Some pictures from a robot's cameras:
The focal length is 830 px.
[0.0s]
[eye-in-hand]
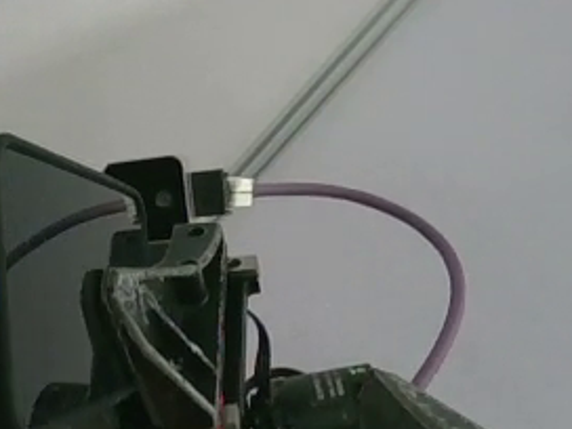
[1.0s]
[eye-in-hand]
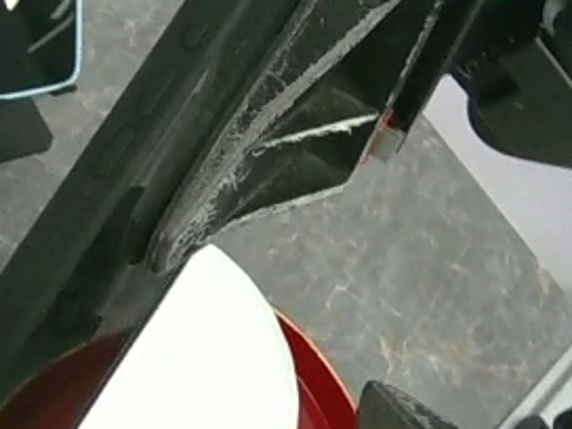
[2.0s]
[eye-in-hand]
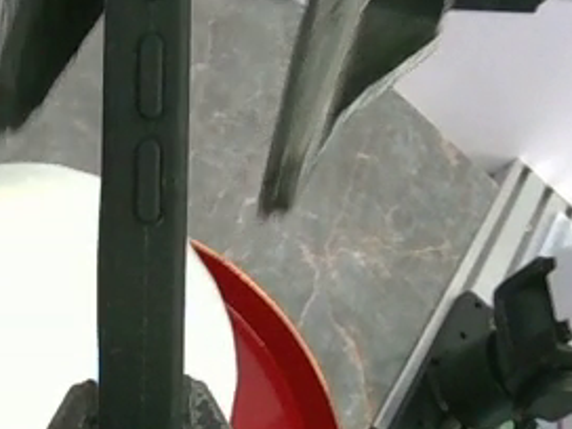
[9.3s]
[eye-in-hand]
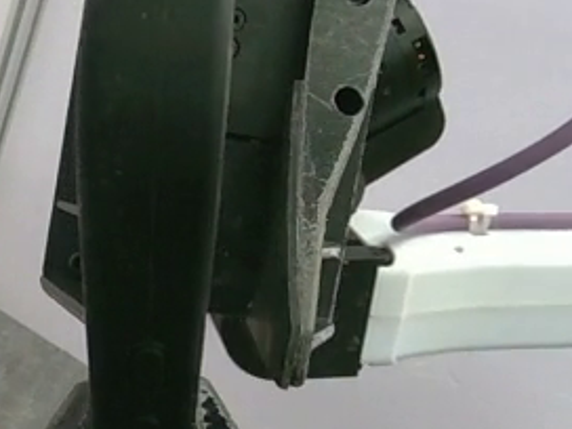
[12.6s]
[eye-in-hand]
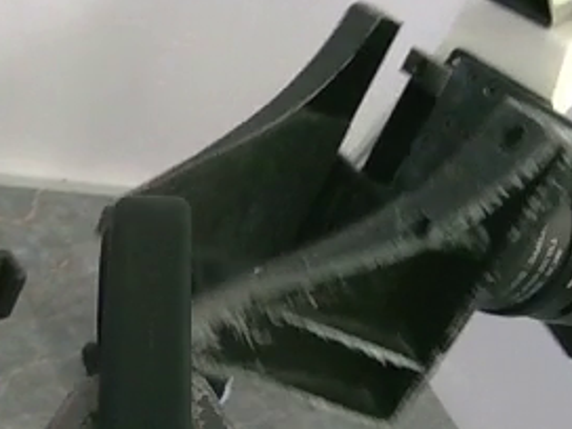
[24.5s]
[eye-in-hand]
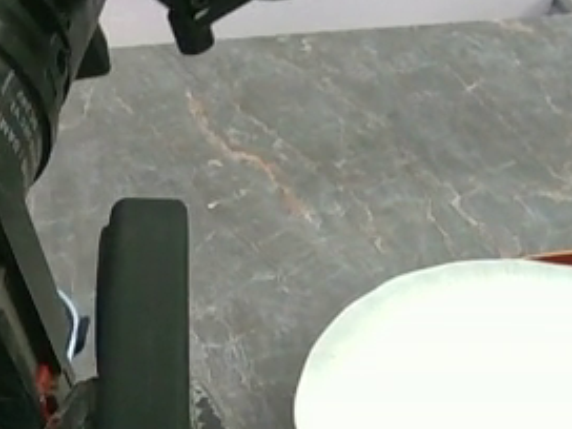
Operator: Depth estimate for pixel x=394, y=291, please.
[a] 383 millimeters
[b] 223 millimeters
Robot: [a]
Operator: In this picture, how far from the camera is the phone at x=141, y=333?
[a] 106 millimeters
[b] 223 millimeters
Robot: [a]
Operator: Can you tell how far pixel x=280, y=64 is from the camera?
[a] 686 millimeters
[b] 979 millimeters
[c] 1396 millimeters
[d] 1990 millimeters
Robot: [a]
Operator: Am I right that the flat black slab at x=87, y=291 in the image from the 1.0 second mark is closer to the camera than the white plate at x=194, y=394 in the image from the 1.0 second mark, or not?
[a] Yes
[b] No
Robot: [a]
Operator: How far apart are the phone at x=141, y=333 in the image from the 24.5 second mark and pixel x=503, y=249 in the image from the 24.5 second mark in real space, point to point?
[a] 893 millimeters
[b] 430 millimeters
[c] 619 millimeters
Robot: [b]
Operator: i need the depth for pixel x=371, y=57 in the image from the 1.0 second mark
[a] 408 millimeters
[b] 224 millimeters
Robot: [b]
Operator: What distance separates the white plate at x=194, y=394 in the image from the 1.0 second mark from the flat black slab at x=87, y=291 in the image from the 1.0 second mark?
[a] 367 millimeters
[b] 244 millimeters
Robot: [a]
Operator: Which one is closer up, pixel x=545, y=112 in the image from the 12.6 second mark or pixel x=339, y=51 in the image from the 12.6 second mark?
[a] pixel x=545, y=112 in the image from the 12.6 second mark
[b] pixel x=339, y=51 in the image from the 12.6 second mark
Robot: [a]
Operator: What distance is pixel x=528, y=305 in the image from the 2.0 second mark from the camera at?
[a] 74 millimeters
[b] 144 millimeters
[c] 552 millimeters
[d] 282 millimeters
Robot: [c]
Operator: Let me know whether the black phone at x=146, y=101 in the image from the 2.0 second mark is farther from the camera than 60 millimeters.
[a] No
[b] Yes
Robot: [b]
